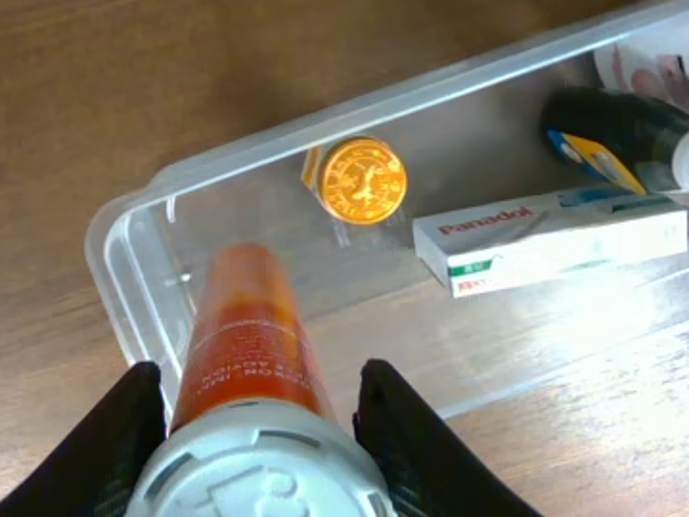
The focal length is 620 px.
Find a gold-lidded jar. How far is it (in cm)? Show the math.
Pixel: (353, 175)
Edge pixels: (325, 146), (391, 212)
Apparent span = √((391 − 325)² + (212 − 146)²) = 93 px
True span ≈ 4.3 cm
Distance from the camera = focal length × true span ÷ apparent span = 620 × 4.3 ÷ 93 = 28.7 cm
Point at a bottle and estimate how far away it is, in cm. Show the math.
Pixel: (659, 152)
Edge pixels: (648, 192), (673, 108)
Apparent span = √((673 − 648)² + (192 − 108)²) = 88 px
True span ≈ 3.7 cm
Distance from the camera = focal length × true span ÷ apparent span = 620 × 3.7 ÷ 88 = 26.1 cm
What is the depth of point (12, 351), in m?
0.342
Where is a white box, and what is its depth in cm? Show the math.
Pixel: (502, 246)
Edge pixels: (423, 260), (687, 210)
Apparent span = √((687 − 423)² + (260 − 210)²) = 269 px
True span ≈ 12.5 cm
Distance from the camera = focal length × true span ÷ apparent span = 620 × 12.5 ÷ 269 = 28.8 cm
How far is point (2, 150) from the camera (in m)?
0.320
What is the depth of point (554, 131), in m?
0.317
